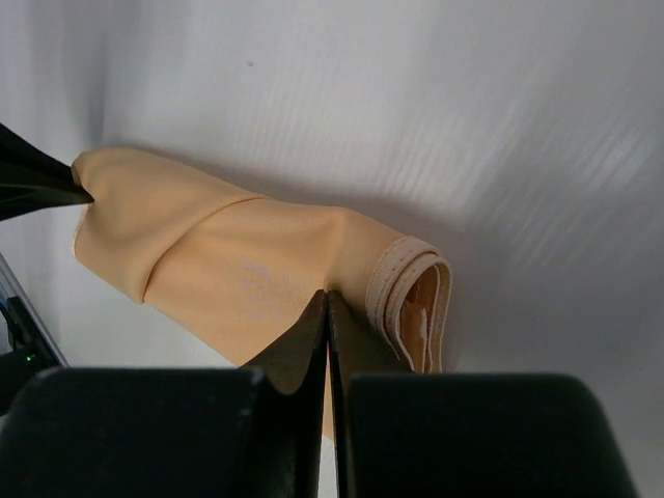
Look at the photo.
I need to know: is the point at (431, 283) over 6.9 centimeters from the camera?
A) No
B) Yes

B

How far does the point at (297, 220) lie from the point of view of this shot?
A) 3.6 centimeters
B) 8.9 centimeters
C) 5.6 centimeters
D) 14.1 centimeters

D

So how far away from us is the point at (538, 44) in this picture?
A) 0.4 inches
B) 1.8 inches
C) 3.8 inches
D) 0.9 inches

C

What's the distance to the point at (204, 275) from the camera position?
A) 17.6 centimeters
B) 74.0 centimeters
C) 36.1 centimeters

A

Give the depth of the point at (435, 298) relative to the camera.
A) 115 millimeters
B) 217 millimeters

A

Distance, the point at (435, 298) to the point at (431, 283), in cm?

0.5 centimeters

